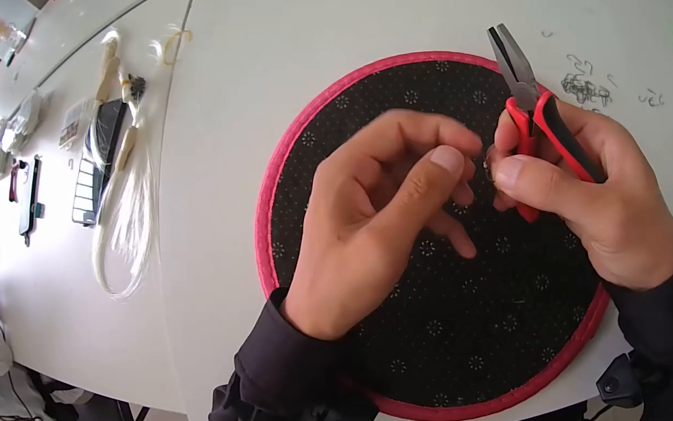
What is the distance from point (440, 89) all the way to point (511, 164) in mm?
138

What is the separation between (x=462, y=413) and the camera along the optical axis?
0.20m

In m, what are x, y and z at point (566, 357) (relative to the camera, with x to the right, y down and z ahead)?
(0.172, 0.114, 0.190)

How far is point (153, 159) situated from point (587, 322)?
442 mm

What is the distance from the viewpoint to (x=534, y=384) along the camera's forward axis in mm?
193

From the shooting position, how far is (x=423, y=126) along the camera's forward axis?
0.16 meters

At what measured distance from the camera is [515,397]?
7.68 inches

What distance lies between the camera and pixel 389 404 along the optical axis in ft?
0.71

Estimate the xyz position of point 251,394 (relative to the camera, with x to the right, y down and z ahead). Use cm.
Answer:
(-5.6, 11.0, 17.5)

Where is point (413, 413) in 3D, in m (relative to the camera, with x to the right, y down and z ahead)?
(0.052, 0.153, 0.211)

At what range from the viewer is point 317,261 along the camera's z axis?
0.16 metres

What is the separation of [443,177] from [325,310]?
8.5 centimetres

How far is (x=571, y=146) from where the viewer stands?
0.12 m

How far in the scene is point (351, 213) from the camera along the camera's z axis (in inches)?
6.15

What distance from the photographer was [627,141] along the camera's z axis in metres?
0.11

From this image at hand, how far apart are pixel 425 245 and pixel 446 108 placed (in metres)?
0.11
